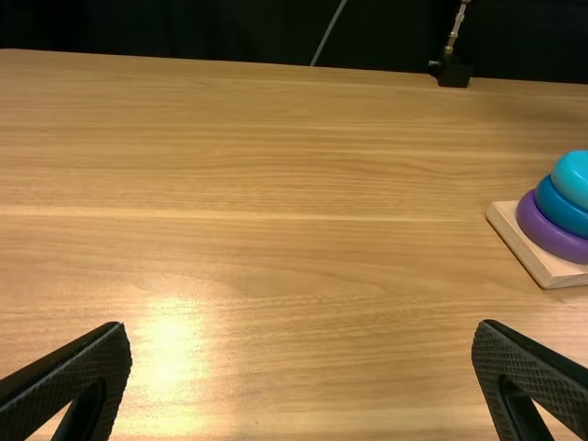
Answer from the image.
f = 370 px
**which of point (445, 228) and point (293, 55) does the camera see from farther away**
point (293, 55)

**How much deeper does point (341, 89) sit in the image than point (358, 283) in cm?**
25 centimetres

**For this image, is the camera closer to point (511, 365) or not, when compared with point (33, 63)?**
yes

